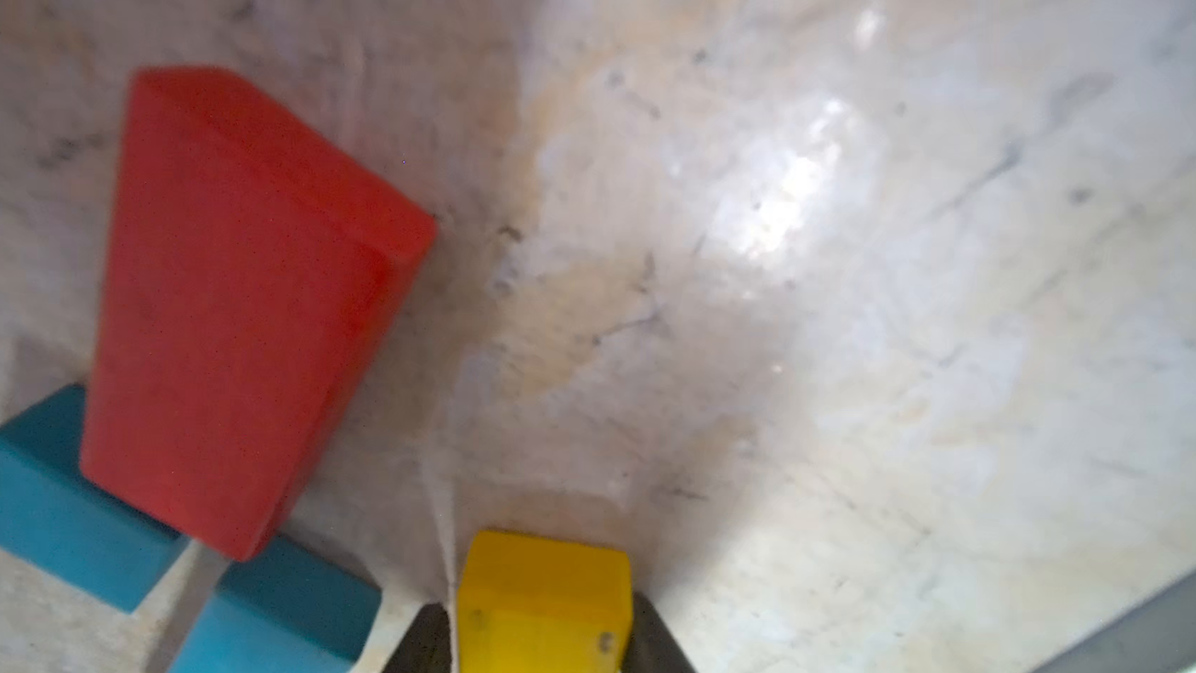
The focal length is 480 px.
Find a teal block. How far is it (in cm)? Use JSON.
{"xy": [40, 511], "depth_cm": 7.9}
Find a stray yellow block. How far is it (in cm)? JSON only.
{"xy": [545, 596], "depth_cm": 7.9}
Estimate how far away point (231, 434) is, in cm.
6.4
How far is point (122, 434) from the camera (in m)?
0.07
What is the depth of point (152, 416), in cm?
6.4
